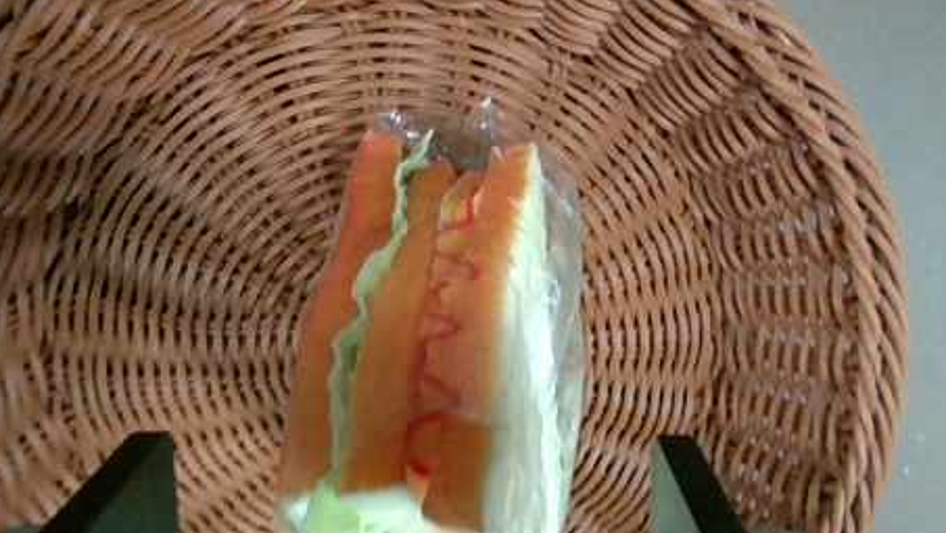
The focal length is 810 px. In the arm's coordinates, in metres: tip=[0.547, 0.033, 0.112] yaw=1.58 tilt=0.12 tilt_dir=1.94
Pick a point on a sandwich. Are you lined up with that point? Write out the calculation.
Sandwich: pixel (433, 358)
Spot straight below the gripper: (419, 450)
Offset right in the image ≈ 0.003 m
Offset up in the image ≈ 0.018 m
Image right, in the arm's axes = (cos(yaw), sin(yaw)) = (cos(1.58), sin(1.58)) = (-0.009, 1.000)
Image up, in the arm's axes = (-sin(yaw), cos(yaw)) = (-1.000, -0.009)
Move = offset right · image right + offset up · image up = 0.003 · (-0.009, 1.000) + 0.018 · (-1.000, -0.009) = (-0.018, 0.003) m
New position = tip + move = (0.547, 0.033) + (-0.018, 0.003) = (0.529, 0.036) m
Distance to move = √((-0.018)² + 0.003²) = 0.018 m
Lined up (within 0.02 m)? 0.018 < 0.02, so yes
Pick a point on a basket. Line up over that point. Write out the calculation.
Basket: pixel (723, 97)
Spot straight below the gripper: (419, 450)
Offset right in the image ≈ 0.094 m
Offset up in the image ≈ 0.068 m
Image right, in the arm's axes = (cos(yaw), sin(yaw)) = (cos(1.58), sin(1.58)) = (-0.009, 1.000)
Image up, in the arm's axes = (-sin(yaw), cos(yaw)) = (-1.000, -0.009)
Move = offset right · image right + offset up · image up = 0.094 · (-0.009, 1.000) + 0.068 · (-1.000, -0.009) = (-0.069, 0.093) m
New position = tip + move = (0.547, 0.033) + (-0.069, 0.093) = (0.478, 0.126) m
Distance to move = √((-0.069)² + 0.093²) = 0.116 m
Lined up before the move (within 0.02 m)? 0.116 ≥ 0.02, so no
